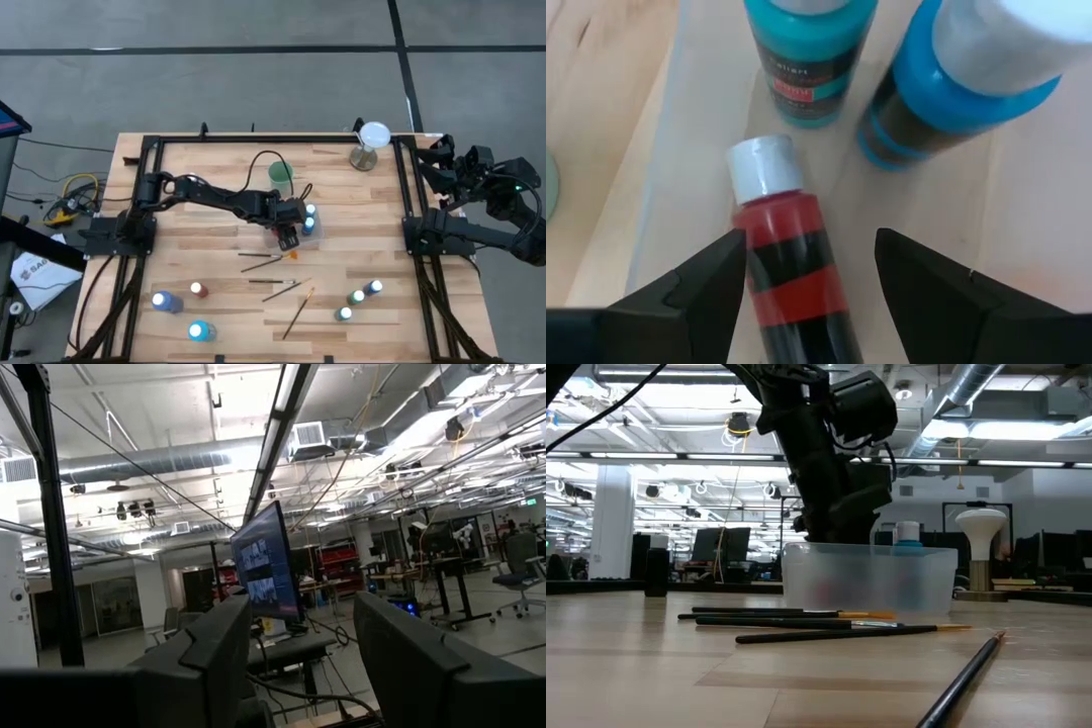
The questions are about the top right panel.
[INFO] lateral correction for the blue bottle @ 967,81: 2.5 centimetres right
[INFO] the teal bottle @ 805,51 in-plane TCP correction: 0.6 centimetres left, 5.9 centimetres up
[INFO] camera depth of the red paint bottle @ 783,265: 10.8 centimetres
